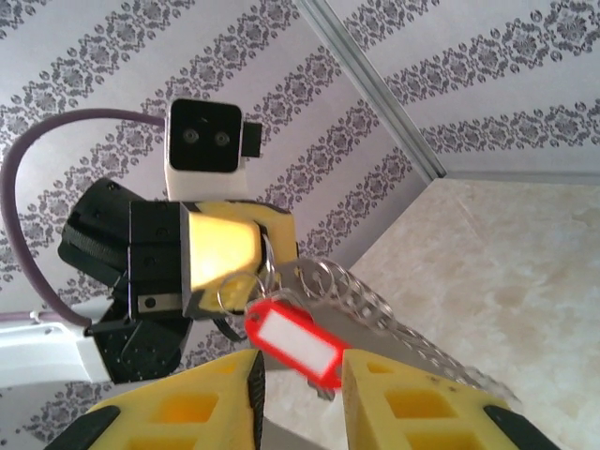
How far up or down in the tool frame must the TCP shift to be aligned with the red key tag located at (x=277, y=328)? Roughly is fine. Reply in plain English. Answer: The gripper's vertical error to the red key tag located at (x=277, y=328), expressed in its own frame, is 23 millimetres down.
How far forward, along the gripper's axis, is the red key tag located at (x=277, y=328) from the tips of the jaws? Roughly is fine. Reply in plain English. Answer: The along-axis distance from the fingertips to the red key tag located at (x=277, y=328) works out to 41 millimetres.
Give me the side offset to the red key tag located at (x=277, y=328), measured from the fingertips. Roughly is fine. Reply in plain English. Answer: The horizontal offset in the image from the tool tip to the red key tag located at (x=277, y=328) is 9 millimetres to the left.
